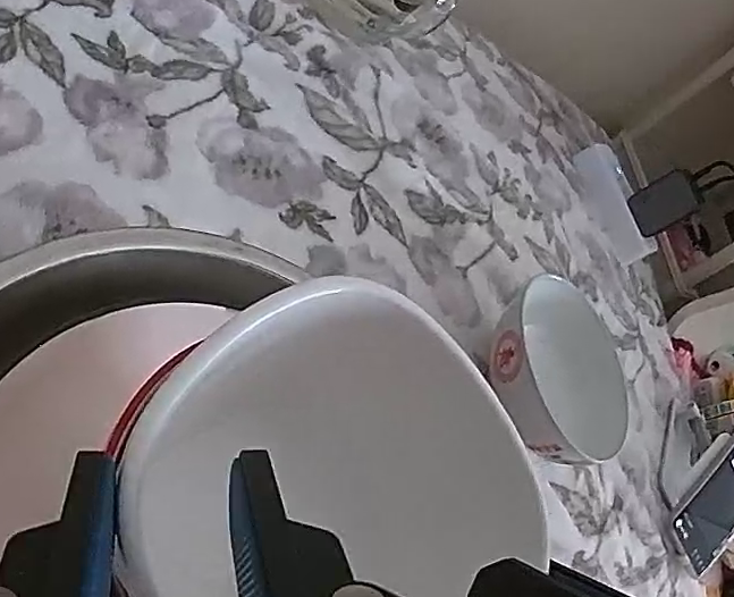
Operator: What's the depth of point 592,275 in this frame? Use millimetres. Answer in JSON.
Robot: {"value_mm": 579}
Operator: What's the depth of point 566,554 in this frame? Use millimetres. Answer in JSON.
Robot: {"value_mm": 404}
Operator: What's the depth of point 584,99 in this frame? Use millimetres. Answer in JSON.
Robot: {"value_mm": 782}
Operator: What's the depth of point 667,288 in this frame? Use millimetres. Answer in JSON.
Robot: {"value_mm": 702}
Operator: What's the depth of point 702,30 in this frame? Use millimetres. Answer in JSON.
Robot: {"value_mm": 698}
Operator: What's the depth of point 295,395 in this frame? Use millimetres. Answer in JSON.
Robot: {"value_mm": 176}
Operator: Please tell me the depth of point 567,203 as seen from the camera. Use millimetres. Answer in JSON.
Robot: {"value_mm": 604}
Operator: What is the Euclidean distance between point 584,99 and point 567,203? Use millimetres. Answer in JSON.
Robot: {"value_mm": 246}
